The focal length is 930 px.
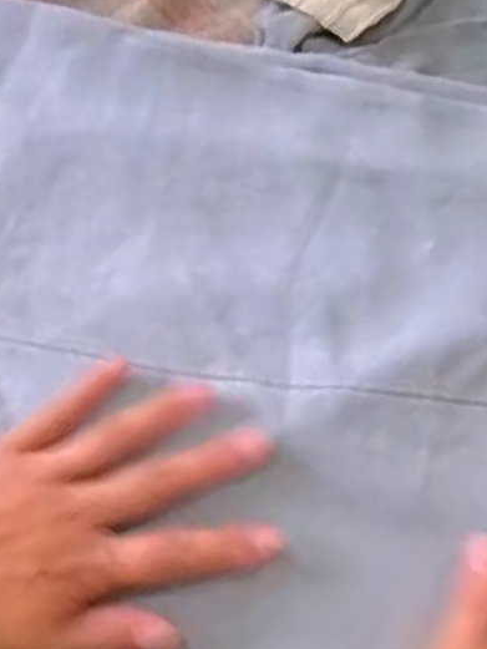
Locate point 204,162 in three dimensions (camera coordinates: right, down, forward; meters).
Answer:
(-0.020, -0.083, 0.472)

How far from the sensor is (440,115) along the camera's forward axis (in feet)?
1.543

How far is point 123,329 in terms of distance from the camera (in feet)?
1.468

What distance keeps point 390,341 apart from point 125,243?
5.45 inches

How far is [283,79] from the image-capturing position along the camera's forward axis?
481 millimetres

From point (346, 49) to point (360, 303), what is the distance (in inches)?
5.80

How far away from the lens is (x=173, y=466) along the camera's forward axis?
413 mm

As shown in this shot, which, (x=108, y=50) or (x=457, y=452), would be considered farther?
(x=108, y=50)

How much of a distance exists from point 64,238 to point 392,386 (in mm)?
176

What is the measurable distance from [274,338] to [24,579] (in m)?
0.151

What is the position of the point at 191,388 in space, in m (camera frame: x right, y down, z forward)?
(-0.023, 0.028, 0.425)

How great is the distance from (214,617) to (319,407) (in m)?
0.099

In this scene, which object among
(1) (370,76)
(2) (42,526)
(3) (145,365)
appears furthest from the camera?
(1) (370,76)

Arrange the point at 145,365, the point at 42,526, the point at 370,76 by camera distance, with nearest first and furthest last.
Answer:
1. the point at 42,526
2. the point at 145,365
3. the point at 370,76

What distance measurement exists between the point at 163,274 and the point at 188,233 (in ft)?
0.081

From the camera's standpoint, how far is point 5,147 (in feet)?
1.568

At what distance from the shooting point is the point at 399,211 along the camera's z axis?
463 mm

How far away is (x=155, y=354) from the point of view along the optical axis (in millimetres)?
443

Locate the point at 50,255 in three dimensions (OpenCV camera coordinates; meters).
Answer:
(-0.095, -0.034, 0.464)

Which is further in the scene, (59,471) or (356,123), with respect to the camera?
(356,123)

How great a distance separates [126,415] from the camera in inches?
16.55

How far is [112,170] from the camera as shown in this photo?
473mm

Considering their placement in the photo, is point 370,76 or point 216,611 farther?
point 370,76
